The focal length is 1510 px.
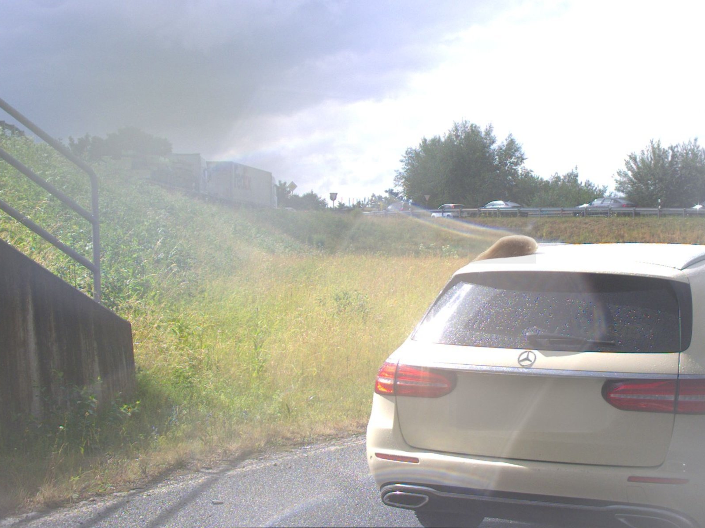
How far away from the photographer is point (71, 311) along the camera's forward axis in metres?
12.2

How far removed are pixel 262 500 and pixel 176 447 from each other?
2.52 metres

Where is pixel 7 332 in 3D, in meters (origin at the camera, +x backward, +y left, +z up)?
(-11.50, 2.63, -0.52)

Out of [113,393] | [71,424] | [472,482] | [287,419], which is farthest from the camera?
[287,419]

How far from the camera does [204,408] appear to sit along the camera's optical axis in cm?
1316

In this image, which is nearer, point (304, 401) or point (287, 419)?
point (287, 419)

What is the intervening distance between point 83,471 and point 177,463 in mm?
621

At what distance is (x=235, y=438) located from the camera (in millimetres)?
11472

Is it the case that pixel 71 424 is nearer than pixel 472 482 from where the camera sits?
No

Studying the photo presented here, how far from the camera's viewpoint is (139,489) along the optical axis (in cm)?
902

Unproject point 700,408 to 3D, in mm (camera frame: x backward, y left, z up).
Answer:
(-6101, -1403, -581)

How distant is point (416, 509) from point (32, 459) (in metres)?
4.79

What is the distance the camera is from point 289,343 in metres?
19.1

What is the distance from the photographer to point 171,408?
41.8 feet

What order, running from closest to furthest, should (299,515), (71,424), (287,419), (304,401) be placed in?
(299,515)
(71,424)
(287,419)
(304,401)

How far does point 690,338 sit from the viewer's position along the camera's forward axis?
6.04m

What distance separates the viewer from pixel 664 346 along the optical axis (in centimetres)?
623

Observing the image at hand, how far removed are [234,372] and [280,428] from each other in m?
2.86

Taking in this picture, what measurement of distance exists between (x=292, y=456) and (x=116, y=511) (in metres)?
2.25

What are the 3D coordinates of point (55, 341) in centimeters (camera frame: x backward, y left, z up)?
(-1198, 236, -61)

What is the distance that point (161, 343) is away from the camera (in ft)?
47.0

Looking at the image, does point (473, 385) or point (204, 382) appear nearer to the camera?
point (473, 385)

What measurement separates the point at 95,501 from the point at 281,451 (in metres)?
2.27
